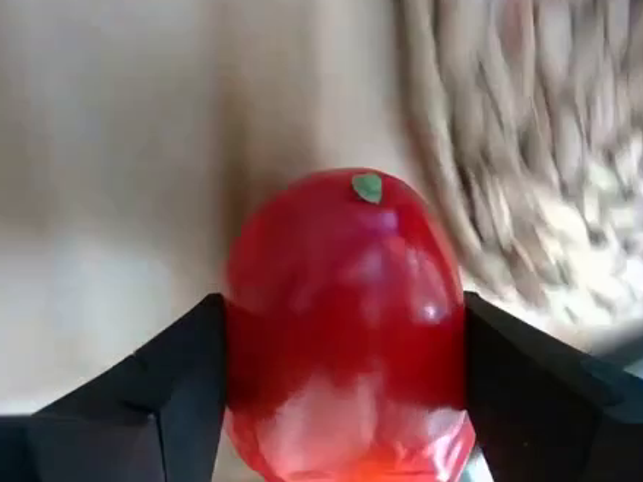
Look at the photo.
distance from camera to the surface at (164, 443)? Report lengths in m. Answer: 0.063
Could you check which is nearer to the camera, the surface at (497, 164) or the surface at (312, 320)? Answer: surface at (312, 320)
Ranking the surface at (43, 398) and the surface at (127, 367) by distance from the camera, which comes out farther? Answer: surface at (43, 398)
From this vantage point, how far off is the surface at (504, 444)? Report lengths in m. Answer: 0.082
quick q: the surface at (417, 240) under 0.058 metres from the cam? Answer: No
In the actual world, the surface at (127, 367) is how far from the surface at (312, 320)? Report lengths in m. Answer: 0.032
